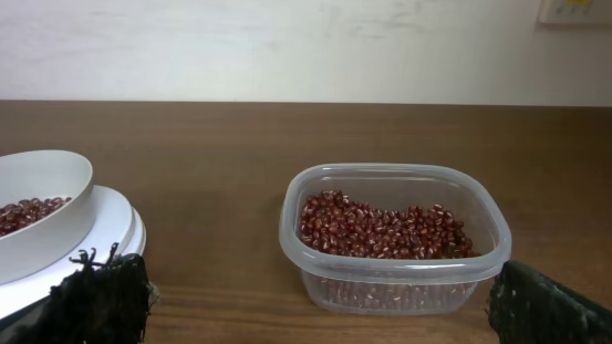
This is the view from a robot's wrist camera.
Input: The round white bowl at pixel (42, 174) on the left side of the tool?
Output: yes
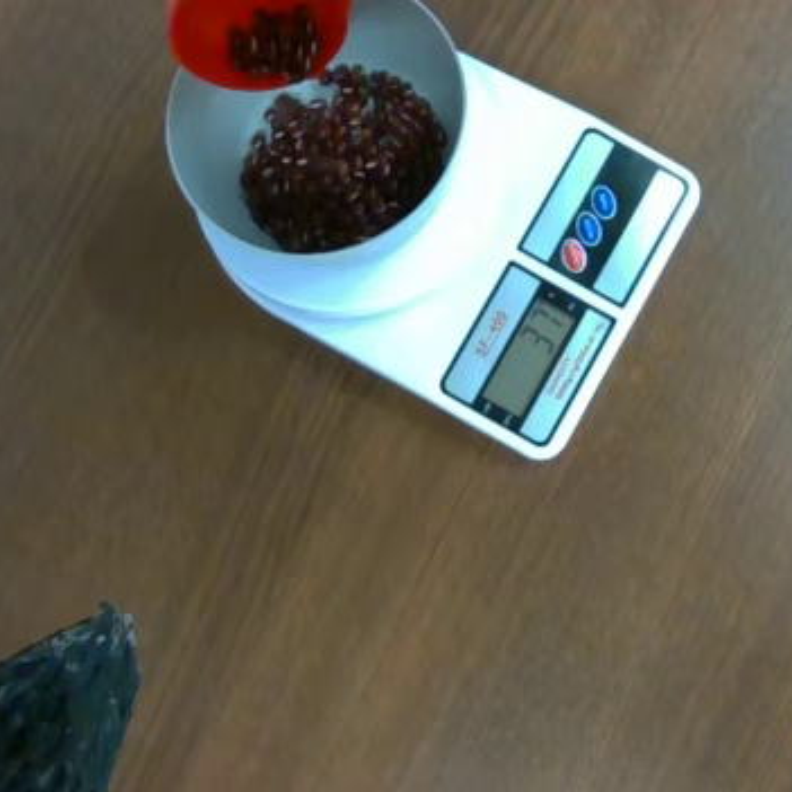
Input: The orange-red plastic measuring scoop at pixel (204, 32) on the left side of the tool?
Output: yes
